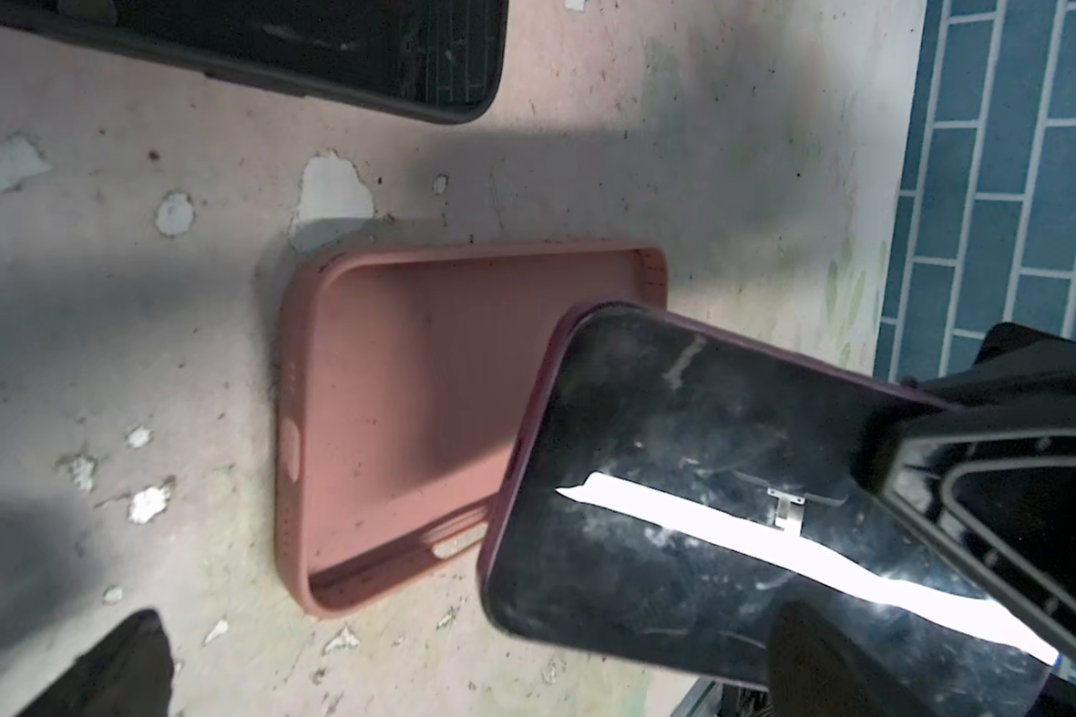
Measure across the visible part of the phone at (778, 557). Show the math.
True size ≈ 7.1 cm
Edges: (750, 687), (821, 362)
Apparent size = √((821 − 750)² + (687 − 362)²) = 333 px
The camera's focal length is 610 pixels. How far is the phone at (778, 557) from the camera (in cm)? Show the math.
Depth = focal length × true size / apparent size = 610 × 7.1 / 333 = 13.0 cm
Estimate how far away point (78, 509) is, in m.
0.102
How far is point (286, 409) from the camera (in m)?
0.123
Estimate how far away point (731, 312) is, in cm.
30.3
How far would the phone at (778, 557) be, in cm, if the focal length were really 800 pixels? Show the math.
Depth = focal length × true size / apparent size = 800 × 7.1 / 333 = 17.1 cm
